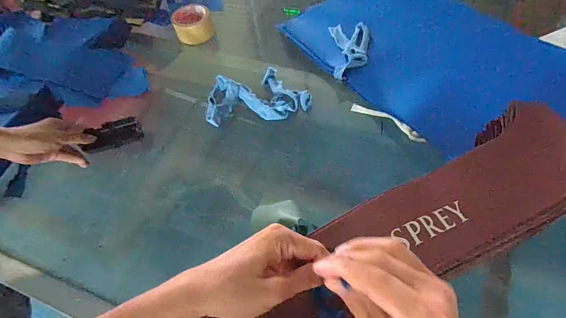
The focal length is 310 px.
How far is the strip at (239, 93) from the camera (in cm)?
65.0
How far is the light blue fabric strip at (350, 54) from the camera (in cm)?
68.9
